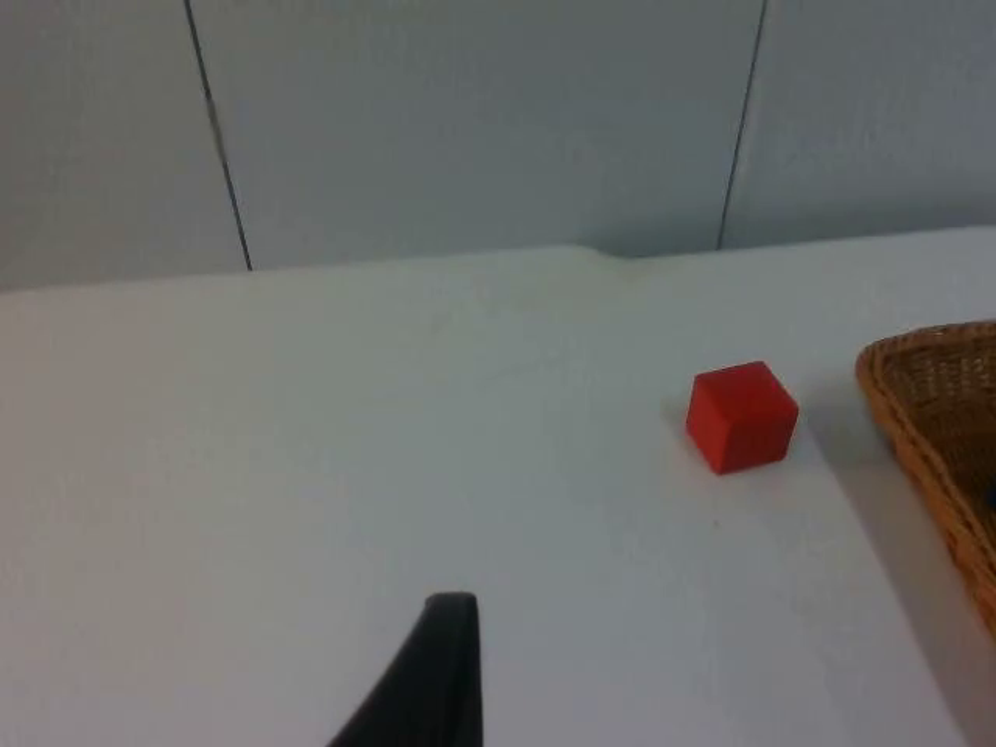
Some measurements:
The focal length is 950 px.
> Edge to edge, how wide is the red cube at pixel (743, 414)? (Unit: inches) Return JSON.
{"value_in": 3.0}
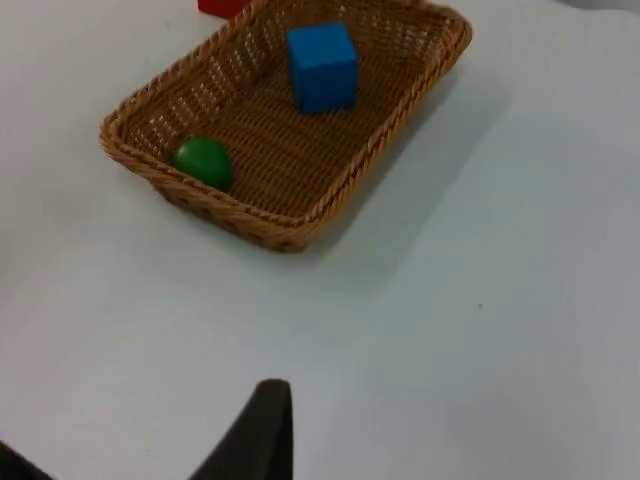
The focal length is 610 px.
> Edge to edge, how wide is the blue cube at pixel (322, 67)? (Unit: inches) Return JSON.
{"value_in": 2.3}
